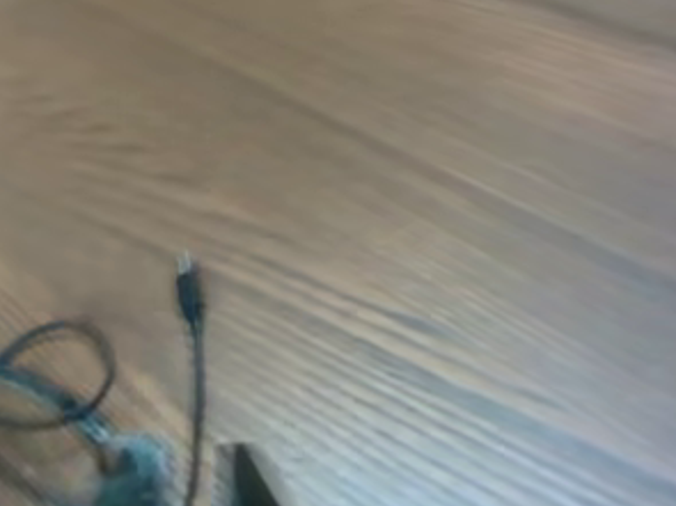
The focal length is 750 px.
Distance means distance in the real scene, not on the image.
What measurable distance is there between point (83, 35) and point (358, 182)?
0.26 meters

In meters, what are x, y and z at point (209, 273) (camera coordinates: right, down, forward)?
(-0.080, 0.013, 0.459)

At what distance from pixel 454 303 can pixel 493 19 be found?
0.733 feet

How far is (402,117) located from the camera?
20.03 inches

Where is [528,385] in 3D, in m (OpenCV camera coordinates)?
(0.097, 0.069, 0.420)

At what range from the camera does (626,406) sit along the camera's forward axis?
0.41 metres

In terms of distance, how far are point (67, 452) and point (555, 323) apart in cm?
28.0

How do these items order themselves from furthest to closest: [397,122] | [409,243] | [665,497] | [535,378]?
[397,122], [409,243], [535,378], [665,497]

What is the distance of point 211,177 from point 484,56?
8.09 inches

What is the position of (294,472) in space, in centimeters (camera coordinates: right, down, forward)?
(-2.4, 11.5, 40.1)

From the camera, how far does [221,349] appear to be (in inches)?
17.15

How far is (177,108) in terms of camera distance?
1.718 feet

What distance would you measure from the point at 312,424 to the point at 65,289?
0.586 feet

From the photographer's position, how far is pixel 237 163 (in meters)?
0.50

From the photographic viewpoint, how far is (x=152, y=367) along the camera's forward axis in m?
0.43

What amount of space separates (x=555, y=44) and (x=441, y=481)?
0.30m

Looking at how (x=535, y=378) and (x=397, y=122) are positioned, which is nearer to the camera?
(x=535, y=378)

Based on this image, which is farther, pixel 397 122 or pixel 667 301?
pixel 397 122

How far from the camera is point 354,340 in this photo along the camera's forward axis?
0.43m

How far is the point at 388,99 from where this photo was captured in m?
0.52

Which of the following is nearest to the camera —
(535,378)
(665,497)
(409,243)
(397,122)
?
(665,497)

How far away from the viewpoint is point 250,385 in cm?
42.4
